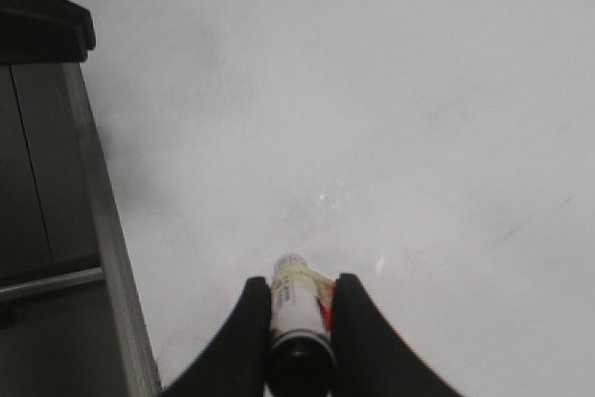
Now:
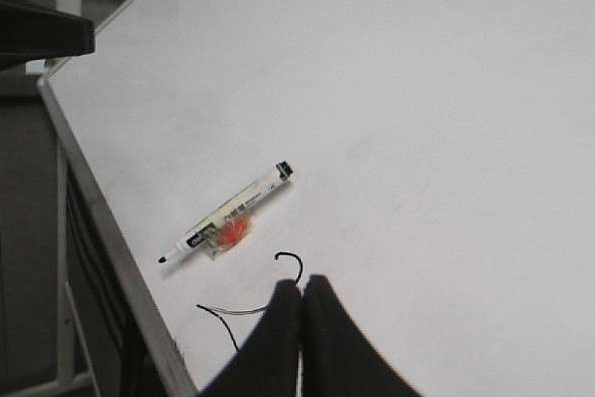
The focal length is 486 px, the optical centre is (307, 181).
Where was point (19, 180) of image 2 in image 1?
[38, 72]
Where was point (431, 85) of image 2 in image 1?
[591, 9]
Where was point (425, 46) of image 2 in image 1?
out of view
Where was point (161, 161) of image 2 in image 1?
[166, 86]
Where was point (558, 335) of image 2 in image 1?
out of view
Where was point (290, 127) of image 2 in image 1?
[341, 58]
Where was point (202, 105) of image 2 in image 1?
[223, 7]
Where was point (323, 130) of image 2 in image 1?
[391, 70]
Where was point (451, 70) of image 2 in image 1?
out of view
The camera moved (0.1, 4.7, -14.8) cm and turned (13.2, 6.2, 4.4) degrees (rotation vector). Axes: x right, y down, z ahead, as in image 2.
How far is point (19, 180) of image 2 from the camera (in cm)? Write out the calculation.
In image 1: (38, 72)
Lens distortion: small
With the camera's turn undone = (38, 72) rotated by (-13.2, -6.2, -4.4) degrees = (-33, 206)
Parallax in x = -33 − 19 = -52 px
Pixels from centre = -33 − 307 = -340 px
Depth = (focal length × move right − pixels from centre × move ahead) ÷ parallax = (486 × 0.1 − (-340) × (-14.8)) ÷ (-52) = (48.6 − 5032) ÷ (-52) = -4983.4 ÷ (-52) = 95.8 cm
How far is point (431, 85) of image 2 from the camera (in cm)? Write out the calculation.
In image 1: (591, 9)
Lens distortion: small
With the camera's turn undone = (591, 9) rotated by (-13.2, -6.2, -4.4) degrees = (503, 116)
Parallax in x = 503 − 431 = 72 px
Pixels from centre = 503 − 307 = 196 px
Depth = (focal length × move right − pixels from centre × move ahead) ÷ parallax = (486 × 0.1 − 196 × (-14.8)) ÷ 72 = (48.6 − (-2900.8)) ÷ 72 = 2949.4 ÷ 72 = 41.0 cm
